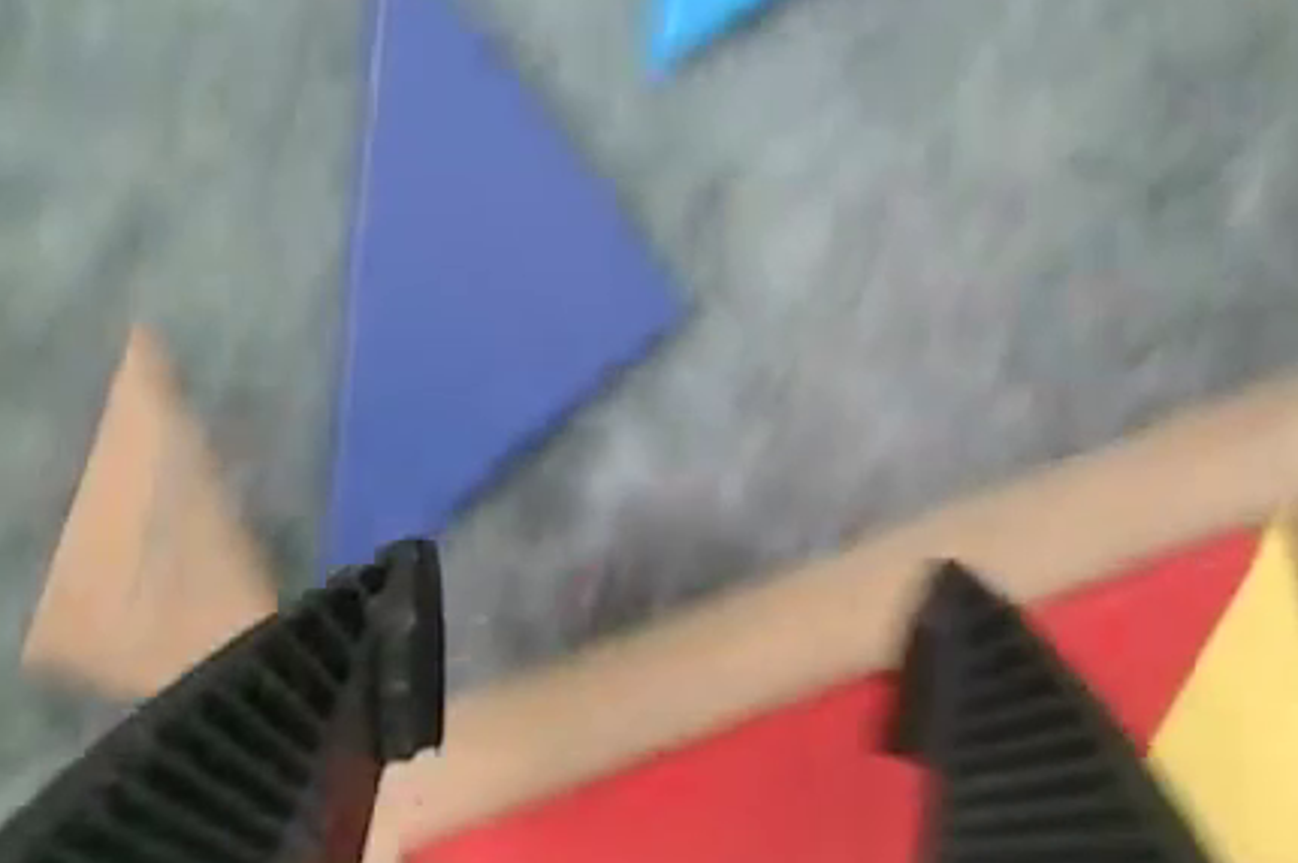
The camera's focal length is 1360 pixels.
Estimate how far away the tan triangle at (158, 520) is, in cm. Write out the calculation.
True span ≈ 2.0 cm
Opposite edges: (77, 494), (261, 555)
Span in the image = √((261 − 77)² + (555 − 494)²) = 194 px
Depth = focal length × true span ÷ span in the image = 1360 × 2.0 ÷ 194 = 14.0 cm
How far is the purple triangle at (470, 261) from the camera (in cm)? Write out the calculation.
True span ≈ 3.2 cm
Opposite edges: (350, 250), (671, 281)
Span in the image = √((671 − 350)² + (281 − 250)²) = 322 px
Depth = focal length × true span ÷ span in the image = 1360 × 3.2 ÷ 322 = 13.5 cm
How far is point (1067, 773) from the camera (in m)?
0.093
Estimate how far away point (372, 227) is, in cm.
13.4
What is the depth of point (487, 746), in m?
0.143
